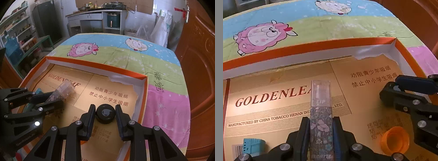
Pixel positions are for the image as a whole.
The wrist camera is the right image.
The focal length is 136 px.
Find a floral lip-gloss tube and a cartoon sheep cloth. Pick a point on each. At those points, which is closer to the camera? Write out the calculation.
Floral lip-gloss tube: pixel (321, 121), depth ≈ 11.5 cm
Cartoon sheep cloth: pixel (265, 38), depth ≈ 22.2 cm
Compare the depths: 11.5 < 22.2
Answer: floral lip-gloss tube
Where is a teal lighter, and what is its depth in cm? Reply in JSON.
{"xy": [252, 146], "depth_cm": 10.1}
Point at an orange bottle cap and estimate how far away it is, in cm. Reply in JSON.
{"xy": [395, 140], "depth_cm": 11.5}
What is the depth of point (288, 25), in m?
0.247
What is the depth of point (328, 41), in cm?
16.4
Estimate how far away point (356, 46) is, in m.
0.179
